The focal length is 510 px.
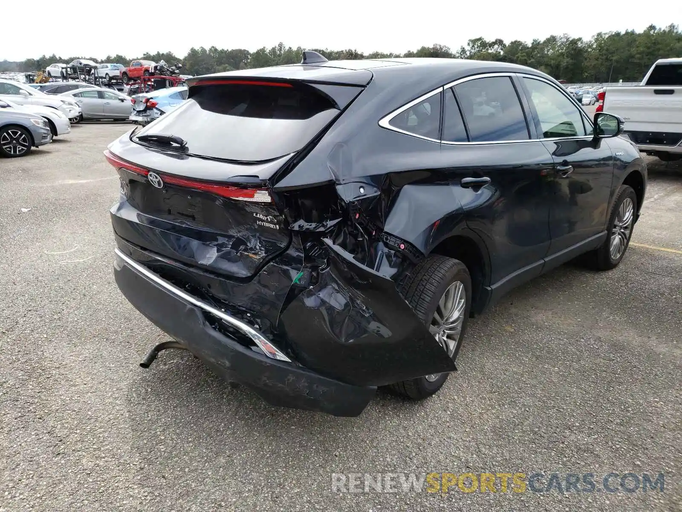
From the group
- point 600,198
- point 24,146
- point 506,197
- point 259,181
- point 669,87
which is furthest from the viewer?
point 24,146

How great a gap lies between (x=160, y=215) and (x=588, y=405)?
2.57m

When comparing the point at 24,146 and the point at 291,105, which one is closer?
the point at 291,105

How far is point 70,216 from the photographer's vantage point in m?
6.38

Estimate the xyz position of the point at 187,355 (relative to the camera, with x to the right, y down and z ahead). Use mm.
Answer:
(-991, 643, 3277)

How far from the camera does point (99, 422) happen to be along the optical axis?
2635 mm

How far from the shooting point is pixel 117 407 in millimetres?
2758

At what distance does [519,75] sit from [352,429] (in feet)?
8.54

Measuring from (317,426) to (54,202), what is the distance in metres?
6.08

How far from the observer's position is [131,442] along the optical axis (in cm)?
250

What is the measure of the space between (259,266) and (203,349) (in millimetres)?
479

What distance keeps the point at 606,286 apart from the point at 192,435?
12.3 feet

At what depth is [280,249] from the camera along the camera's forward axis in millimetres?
2207

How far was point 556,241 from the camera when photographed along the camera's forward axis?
3697mm

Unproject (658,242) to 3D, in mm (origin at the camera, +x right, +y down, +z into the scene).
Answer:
(3619, -158, 5781)

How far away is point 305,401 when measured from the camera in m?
2.28

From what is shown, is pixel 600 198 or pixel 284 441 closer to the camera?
pixel 284 441

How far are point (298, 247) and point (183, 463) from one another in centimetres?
117

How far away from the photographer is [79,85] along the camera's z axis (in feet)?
68.2

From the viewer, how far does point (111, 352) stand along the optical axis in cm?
329

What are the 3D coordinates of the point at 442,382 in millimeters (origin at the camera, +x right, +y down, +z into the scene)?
(591, 734, 2945)

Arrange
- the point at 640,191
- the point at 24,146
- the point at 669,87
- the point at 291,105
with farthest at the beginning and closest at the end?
the point at 24,146, the point at 669,87, the point at 640,191, the point at 291,105

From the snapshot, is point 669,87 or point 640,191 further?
point 669,87
